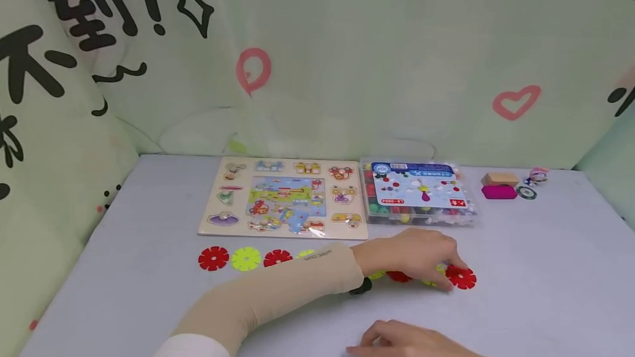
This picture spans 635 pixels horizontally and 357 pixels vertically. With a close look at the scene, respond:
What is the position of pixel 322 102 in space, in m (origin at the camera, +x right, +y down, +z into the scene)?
(0.010, -0.165, 0.619)

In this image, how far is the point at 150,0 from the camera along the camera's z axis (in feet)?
1.568

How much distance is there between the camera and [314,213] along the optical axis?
591 mm

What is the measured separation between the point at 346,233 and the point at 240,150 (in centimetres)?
31.2

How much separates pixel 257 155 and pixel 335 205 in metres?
0.223

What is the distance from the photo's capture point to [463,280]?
50.8cm

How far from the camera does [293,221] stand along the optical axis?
570 mm

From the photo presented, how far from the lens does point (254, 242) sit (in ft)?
1.756

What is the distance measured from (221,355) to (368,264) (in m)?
0.203

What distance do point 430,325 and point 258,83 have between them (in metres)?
0.532

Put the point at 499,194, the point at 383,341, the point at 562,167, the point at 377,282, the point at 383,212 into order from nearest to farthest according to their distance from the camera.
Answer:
the point at 383,341 → the point at 377,282 → the point at 383,212 → the point at 499,194 → the point at 562,167

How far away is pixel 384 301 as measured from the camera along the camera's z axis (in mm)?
479

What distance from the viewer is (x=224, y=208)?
22.89 inches

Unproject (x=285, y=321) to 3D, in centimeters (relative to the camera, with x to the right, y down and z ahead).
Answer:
(-4.6, 22.9, 44.5)

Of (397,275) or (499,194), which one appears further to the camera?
(499,194)

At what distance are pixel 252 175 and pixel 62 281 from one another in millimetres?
361

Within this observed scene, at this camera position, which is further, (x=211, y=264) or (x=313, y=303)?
(x=211, y=264)

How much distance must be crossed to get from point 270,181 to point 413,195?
0.282m

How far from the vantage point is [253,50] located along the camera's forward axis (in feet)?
1.800

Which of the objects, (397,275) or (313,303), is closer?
(313,303)

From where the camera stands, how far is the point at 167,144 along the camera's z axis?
0.679 m

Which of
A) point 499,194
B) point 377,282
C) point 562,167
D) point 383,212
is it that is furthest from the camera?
point 562,167

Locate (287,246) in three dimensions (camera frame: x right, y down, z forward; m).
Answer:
(-0.052, 0.130, 0.538)
